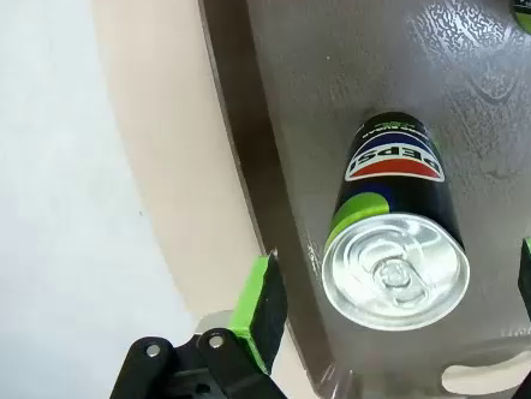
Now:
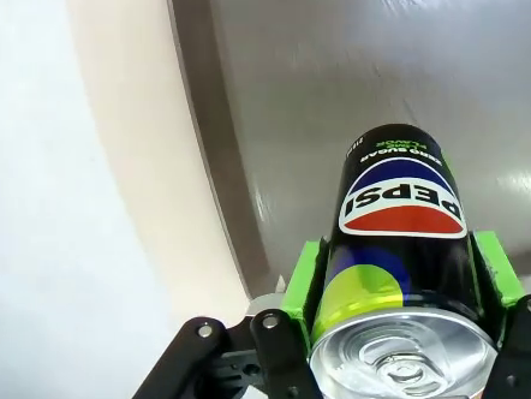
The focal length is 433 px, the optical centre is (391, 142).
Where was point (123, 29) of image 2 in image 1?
[173, 130]
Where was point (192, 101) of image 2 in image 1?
[252, 209]
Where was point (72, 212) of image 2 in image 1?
[128, 299]
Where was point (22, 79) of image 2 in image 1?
[69, 172]
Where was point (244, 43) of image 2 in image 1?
[303, 147]
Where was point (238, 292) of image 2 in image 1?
[300, 378]
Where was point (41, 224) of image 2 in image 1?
[96, 307]
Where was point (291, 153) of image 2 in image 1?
hidden
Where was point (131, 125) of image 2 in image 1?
[188, 224]
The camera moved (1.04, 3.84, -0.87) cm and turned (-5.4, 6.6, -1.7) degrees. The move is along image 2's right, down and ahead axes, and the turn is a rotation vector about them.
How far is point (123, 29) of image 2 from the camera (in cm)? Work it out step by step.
In image 1: (173, 130)
Lens distortion: too large to triangulate
Depth by eye ≈ 23.8 cm
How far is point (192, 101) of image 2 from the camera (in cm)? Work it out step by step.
In image 1: (252, 209)
Lens distortion: too large to triangulate
Depth by eye ≈ 24.3 cm
